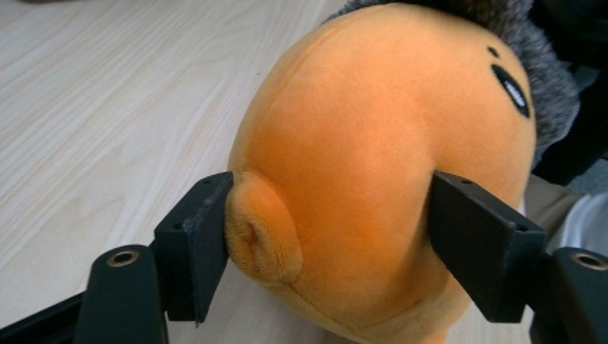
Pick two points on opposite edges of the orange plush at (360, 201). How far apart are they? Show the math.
Real span ≈ 12.6 cm
Edges: (302, 315), (455, 18)
Apparent span = √((455 - 302)² + (315 - 18)²) = 334 px
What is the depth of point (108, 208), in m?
0.172
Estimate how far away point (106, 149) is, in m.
0.192
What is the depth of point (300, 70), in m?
0.092
